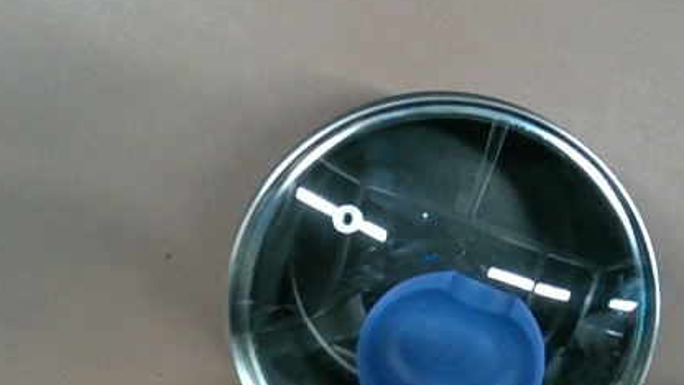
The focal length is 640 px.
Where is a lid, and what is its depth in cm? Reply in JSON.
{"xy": [443, 277], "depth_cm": 20.8}
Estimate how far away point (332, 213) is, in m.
0.256
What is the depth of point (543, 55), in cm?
31.3
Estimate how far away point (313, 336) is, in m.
0.268
